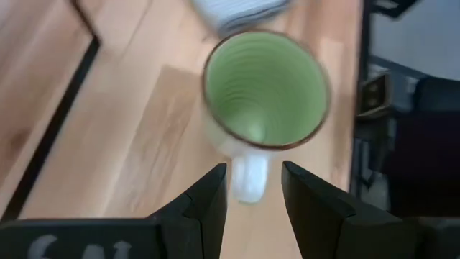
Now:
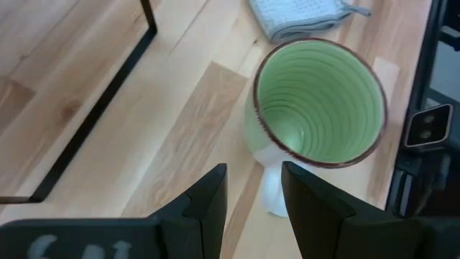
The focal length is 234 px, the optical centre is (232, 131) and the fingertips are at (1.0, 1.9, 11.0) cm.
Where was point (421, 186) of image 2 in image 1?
[376, 150]
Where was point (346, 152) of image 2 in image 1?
[301, 132]
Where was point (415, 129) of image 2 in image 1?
[364, 99]
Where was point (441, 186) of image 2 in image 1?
[391, 147]
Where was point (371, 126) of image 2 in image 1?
[318, 104]
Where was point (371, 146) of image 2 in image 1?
[320, 122]
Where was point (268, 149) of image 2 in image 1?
[228, 142]
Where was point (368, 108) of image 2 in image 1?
[312, 88]
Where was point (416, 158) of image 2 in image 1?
[368, 125]
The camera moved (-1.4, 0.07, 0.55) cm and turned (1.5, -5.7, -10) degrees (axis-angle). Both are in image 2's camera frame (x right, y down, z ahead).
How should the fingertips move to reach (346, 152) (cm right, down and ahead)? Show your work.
Same point in image 1: (301, 132)
Lens distortion: small
Without the rotation = (301, 132) rotated by (-1.5, 5.7, 10) degrees = (325, 153)
Shift in x = 325 - 346 = -21 px
Pixels from centre = 325 - 232 = 93 px
Depth = (focal length · move right - pixels from centre · move ahead) / shift = (234 · (-1.4) - 93 · 0.55) / (-21) = (-327.6 - 51.15) / (-21) = -378.75 / (-21) = 18.0 cm
Right of the camera = (x - centre x) · depth / focal length = (346 - 232) · 18.0 / 234 = 8.8 cm
Down from the camera = (y - centre y) · depth / focal length = (152 - 131) · 18.0 / 234 = 1.6 cm
From the fingertips = (right, down, depth) - fingertips = (8.8, 1.6, 18.0) - (1.0, 1.9, 11.0) = (7.8, -0.3, 7.0) cm
Is that point where the fingertips would close? no
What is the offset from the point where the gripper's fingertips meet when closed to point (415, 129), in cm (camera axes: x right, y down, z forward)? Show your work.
Same point in image 1: (364, 99)
Lens distortion: small, but the parallax is too slight for a reliable depth
Depth ≈ 25.1 cm
Right of the camera ≈ 20.0 cm
Down from the camera ≈ -0.2 cm
From the fingertips = (right, down, depth) - fingertips = (20.0, -0.2, 25.1) - (1.0, 1.9, 11.0) = (19.0, -2.1, 14.1) cm
Is that point where the fingertips would close? no
